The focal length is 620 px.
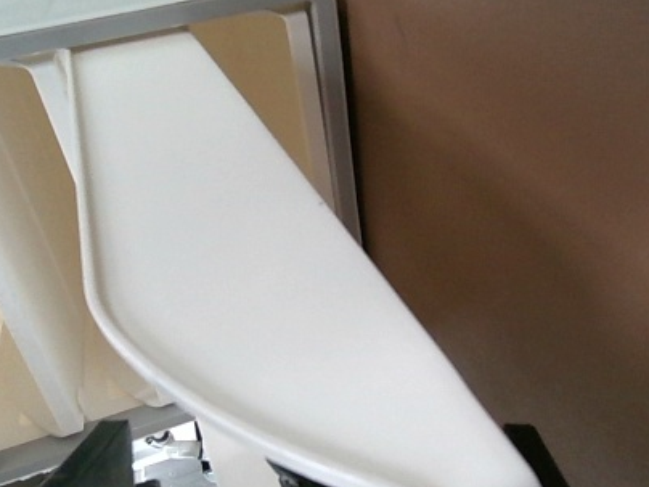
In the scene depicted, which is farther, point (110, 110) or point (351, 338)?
point (110, 110)

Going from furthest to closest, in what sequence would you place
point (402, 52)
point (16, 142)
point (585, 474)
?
1. point (16, 142)
2. point (402, 52)
3. point (585, 474)

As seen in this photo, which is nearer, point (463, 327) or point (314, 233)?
point (314, 233)

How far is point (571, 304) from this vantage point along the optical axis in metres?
0.193

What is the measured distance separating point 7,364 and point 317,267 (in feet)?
1.394

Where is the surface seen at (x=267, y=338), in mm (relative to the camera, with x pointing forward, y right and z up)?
(142, -13, -21)

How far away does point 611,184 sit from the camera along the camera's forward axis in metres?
0.158

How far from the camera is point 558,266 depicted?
19.4 cm

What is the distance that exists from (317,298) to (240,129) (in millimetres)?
96

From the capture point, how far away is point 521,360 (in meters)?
0.238

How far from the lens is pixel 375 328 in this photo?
0.141 metres

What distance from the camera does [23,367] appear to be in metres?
0.496

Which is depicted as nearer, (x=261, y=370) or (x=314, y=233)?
(x=261, y=370)

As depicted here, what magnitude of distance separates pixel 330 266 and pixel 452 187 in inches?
4.62

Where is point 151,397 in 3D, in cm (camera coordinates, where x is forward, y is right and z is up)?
(46.1, -12.5, -11.1)

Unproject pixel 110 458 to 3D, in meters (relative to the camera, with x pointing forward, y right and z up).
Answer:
(0.143, -0.048, -0.048)

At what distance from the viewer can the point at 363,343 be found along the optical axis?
0.138 metres

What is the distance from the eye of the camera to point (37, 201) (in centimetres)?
46.8

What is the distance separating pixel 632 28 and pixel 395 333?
88mm

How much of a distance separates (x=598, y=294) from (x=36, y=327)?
335 mm

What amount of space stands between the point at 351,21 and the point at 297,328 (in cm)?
23.8

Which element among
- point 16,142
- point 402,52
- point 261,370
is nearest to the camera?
point 261,370

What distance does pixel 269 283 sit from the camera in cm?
15.7
